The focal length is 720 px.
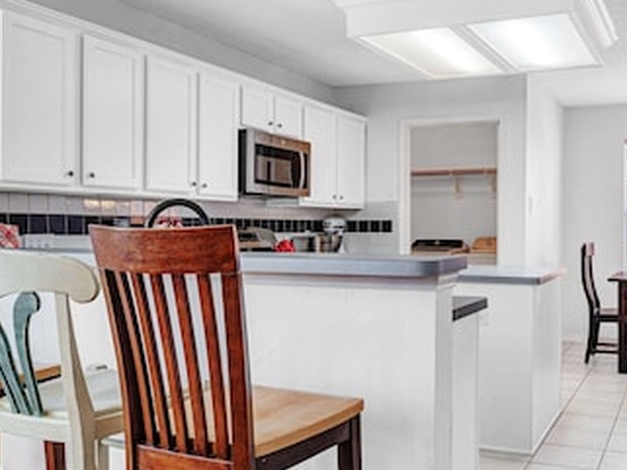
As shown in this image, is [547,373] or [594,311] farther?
[594,311]

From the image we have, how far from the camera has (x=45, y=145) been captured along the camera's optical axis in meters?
3.29

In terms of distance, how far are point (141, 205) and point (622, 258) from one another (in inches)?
183

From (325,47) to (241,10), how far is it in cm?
90

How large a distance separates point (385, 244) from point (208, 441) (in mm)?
4687

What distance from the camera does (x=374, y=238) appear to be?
612 cm

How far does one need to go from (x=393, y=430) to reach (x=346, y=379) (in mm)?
186

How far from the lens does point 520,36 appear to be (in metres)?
3.56

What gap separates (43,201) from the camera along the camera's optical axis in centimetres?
367

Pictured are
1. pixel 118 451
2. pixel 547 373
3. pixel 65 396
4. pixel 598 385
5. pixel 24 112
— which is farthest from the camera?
pixel 598 385

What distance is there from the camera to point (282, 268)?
2.01 metres

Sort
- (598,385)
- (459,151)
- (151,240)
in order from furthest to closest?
(459,151)
(598,385)
(151,240)

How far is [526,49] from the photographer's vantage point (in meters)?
3.80

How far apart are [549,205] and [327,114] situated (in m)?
2.24

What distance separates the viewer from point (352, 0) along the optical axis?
12.3ft

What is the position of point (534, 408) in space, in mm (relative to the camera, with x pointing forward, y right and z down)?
(3492, 1098, 866)

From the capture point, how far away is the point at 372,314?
6.33 feet

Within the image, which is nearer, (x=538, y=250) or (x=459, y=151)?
(x=538, y=250)

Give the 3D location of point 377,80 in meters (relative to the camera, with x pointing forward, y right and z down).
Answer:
(5.95, 0.54, -1.27)

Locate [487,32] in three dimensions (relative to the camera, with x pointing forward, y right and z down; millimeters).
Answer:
(3523, 867, -1012)

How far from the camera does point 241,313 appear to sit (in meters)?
1.35

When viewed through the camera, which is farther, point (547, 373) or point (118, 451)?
point (547, 373)

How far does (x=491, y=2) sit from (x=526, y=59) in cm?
74
